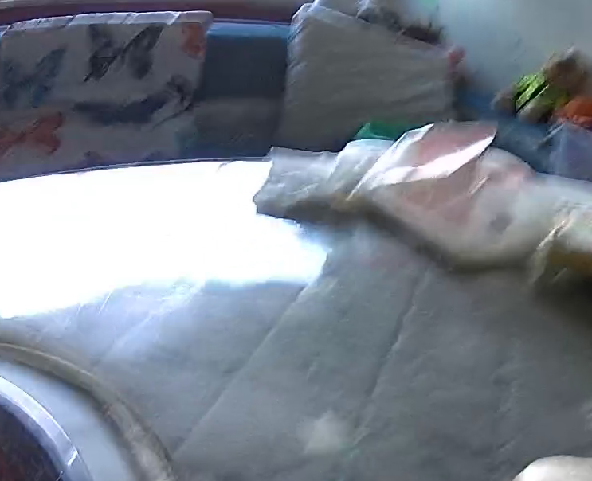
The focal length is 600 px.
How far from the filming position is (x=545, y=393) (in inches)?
9.60

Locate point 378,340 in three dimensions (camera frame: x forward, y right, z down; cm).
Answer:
(27.3, 3.9, 4.7)

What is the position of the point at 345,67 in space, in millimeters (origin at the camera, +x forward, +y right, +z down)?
(1852, 142, -563)

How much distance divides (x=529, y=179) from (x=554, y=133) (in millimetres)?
1440

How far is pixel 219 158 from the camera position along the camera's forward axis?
1.681m

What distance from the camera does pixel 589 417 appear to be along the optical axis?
0.229 m

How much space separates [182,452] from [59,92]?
61.40 inches

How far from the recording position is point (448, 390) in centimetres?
24.1

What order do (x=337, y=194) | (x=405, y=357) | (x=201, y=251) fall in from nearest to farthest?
(x=405, y=357) < (x=201, y=251) < (x=337, y=194)

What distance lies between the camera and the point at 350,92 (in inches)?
72.47

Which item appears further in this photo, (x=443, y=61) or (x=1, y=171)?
(x=443, y=61)

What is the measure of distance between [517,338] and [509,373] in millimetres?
37

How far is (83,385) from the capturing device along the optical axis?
0.224 m

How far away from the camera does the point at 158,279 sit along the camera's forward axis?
1.015 ft

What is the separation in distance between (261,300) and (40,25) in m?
1.543

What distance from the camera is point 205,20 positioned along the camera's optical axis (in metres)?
1.702

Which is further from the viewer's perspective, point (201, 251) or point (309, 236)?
point (309, 236)

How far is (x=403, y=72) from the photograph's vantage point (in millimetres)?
1918

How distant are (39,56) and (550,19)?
5.404 feet

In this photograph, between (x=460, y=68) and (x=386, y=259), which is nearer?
(x=386, y=259)

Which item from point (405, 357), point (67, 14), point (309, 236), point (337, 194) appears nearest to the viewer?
point (405, 357)

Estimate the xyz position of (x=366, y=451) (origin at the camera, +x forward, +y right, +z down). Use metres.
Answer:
(0.201, 0.024, 0.075)

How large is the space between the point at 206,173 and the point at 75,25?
1321 mm
